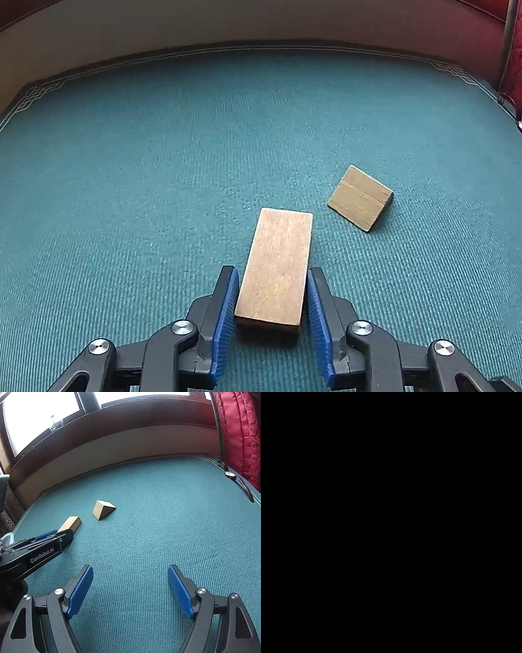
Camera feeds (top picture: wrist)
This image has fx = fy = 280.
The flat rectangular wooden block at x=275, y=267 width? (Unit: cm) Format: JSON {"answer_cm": 3}
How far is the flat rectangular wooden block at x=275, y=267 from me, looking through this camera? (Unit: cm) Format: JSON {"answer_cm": 12}
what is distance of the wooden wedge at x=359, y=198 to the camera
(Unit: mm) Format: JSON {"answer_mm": 152}
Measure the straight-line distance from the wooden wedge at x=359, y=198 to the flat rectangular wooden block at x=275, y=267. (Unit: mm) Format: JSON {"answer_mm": 65}
